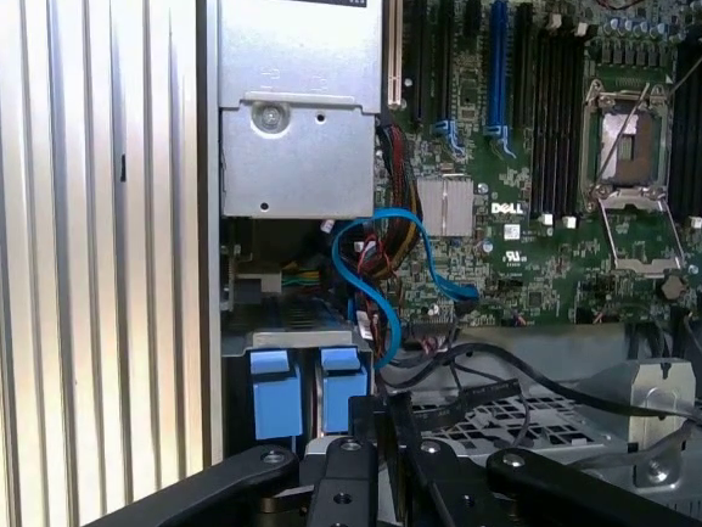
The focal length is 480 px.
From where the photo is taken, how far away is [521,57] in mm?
361

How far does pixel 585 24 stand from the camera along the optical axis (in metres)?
0.355

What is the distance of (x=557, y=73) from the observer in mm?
371

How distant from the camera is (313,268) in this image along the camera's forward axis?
297 millimetres

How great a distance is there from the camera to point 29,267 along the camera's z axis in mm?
319

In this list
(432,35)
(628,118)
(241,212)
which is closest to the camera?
(241,212)

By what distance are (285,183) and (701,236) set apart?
0.394m

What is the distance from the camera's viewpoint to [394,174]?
28.5 centimetres

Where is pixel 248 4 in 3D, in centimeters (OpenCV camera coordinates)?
(-4.0, -10.0, 18.5)

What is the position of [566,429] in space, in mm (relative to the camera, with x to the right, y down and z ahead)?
(151, 116, 339)

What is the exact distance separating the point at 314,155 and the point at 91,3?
0.238m

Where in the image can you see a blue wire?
(341, 268)

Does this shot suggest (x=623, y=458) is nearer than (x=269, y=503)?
No

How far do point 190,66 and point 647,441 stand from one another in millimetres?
406

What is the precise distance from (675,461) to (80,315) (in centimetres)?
42.2

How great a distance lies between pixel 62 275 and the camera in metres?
0.325

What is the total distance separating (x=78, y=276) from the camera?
327mm

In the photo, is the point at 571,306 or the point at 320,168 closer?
the point at 320,168
